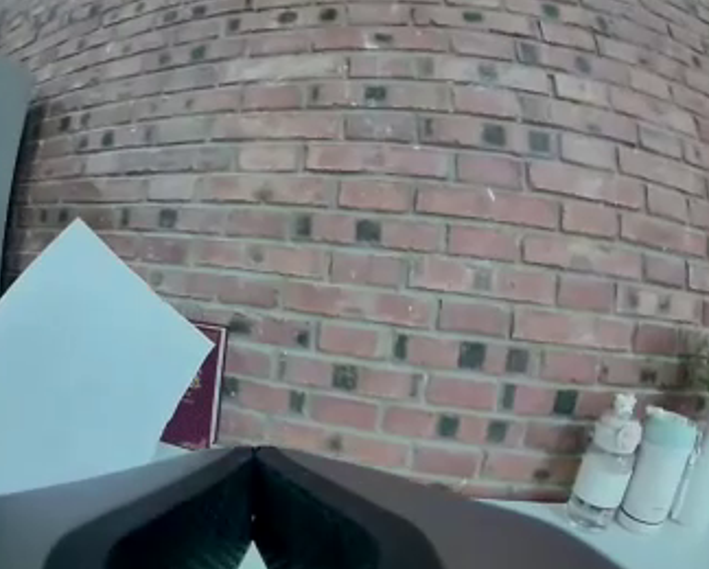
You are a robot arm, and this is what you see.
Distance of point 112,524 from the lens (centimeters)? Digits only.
4.5
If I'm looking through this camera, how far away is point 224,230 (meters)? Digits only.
0.528
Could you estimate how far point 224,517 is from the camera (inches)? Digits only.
3.1
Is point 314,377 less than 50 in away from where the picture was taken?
yes
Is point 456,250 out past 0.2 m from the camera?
yes
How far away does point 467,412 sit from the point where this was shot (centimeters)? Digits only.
52.0
